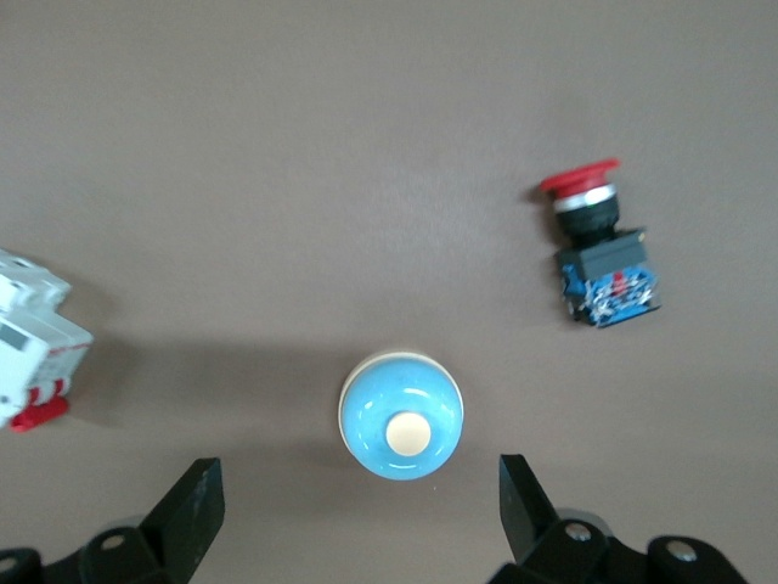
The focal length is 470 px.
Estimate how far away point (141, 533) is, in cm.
10.8
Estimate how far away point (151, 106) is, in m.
0.233
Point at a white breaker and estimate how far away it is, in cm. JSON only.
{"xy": [44, 347], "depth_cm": 20.3}
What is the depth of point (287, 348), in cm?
24.3
